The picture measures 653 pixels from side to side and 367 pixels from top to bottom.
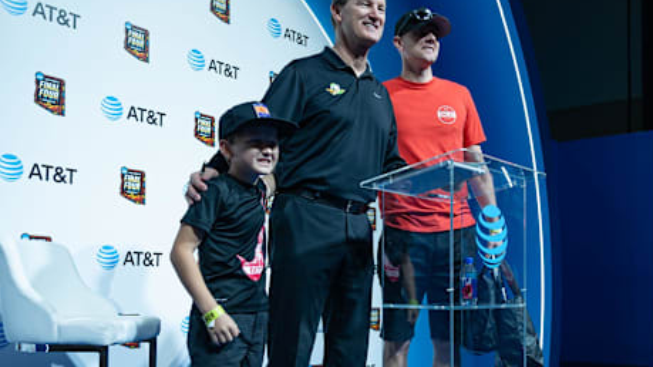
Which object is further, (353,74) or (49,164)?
(49,164)

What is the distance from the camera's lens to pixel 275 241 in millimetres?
2269

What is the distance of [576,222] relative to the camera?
7.20m

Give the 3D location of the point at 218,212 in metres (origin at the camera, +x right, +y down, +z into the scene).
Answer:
(-0.32, 0.09, 2.08)

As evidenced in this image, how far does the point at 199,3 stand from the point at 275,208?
1932mm

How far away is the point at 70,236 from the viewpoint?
3.17m

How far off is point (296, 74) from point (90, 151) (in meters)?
1.38

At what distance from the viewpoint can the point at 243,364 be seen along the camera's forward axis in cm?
211

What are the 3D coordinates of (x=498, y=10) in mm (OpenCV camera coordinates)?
(1141, -1145, 4395)

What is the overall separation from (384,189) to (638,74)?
21.3 feet

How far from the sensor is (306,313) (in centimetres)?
220

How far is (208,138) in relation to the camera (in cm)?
381

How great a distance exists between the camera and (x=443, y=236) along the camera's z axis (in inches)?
81.8

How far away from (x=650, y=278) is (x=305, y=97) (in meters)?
5.61

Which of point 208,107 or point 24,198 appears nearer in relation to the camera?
point 24,198

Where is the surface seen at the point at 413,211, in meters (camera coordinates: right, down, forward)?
(0.28, 0.09, 2.15)

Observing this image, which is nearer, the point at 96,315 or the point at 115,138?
the point at 96,315

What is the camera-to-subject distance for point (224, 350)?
6.60 ft

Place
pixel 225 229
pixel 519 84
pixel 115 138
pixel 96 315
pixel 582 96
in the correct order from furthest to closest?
pixel 582 96 → pixel 519 84 → pixel 115 138 → pixel 96 315 → pixel 225 229

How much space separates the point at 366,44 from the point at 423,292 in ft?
3.00

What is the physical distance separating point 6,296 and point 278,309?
1060 millimetres

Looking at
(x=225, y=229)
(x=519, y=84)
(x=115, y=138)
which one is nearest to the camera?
(x=225, y=229)

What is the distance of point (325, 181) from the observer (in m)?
2.26
